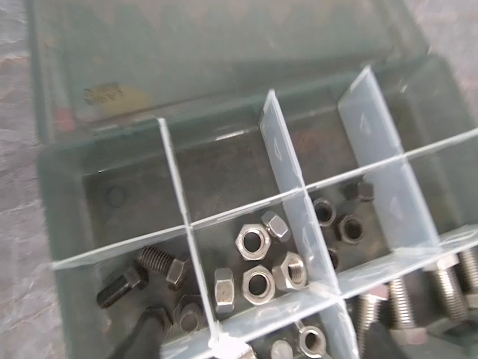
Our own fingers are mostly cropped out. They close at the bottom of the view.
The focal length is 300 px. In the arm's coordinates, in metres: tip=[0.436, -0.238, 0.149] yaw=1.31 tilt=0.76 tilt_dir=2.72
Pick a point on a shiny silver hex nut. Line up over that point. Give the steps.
Shiny silver hex nut: pixel (252, 240)
Where the gripper would land: (228, 302)
Gap right in the picture: about 0.019 m
Gap up in the picture: about 0.038 m
Picture right, in the arm's axes = (cos(yaw), sin(yaw)) = (cos(1.31), sin(1.31)) = (0.258, 0.966)
Picture up, in the arm's axes = (-sin(yaw), cos(yaw)) = (-0.966, 0.258)
Move = gap right * picture right + gap up * picture up = 0.019 * (0.258, 0.966) + 0.038 * (-0.966, 0.258) = (-0.032, 0.028) m
Target = tip + move = (0.436, -0.238) + (-0.032, 0.028) = (0.404, -0.210) m
Distance to move = sqrt((-0.032)^2 + 0.028^2) = 0.043 m
Lined up already (within 0.02 m)? 0.043 >= 0.02, so no
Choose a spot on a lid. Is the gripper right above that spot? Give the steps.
Lid: pixel (180, 13)
Where the gripper would land: (228, 302)
Gap right in the picture: about -0.045 m
Gap up in the picture: about 0.220 m
Picture right, in the arm's axes = (cos(yaw), sin(yaw)) = (cos(1.31), sin(1.31)) = (0.258, 0.966)
Picture up, in the arm's axes = (-sin(yaw), cos(yaw)) = (-0.966, 0.258)
Move = gap right * picture right + gap up * picture up = -0.045 * (0.258, 0.966) + 0.220 * (-0.966, 0.258) = (-0.224, 0.013) m
Target = tip + move = (0.436, -0.238) + (-0.224, 0.013) = (0.212, -0.225) m
Distance to move = sqrt((-0.224)^2 + 0.013^2) = 0.224 m
Lined up (within 0.02 m)? 0.224 >= 0.02, so no
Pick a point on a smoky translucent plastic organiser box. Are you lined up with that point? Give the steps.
Smoky translucent plastic organiser box: pixel (306, 305)
Where the gripper would land: (228, 302)
Gap right in the picture: about 0.044 m
Gap up in the picture: about 0.000 m
Picture right, in the arm's axes = (cos(yaw), sin(yaw)) = (cos(1.31), sin(1.31)) = (0.258, 0.966)
Picture up, in the arm's axes = (-sin(yaw), cos(yaw)) = (-0.966, 0.258)
Move = gap right * picture right + gap up * picture up = 0.044 * (0.258, 0.966) + 0.000 * (-0.966, 0.258) = (0.011, 0.043) m
Target = tip + move = (0.436, -0.238) + (0.011, 0.043) = (0.447, -0.195) m
Distance to move = sqrt(0.011^2 + 0.043^2) = 0.044 m
Lined up (within 0.02 m)? 0.044 >= 0.02, so no
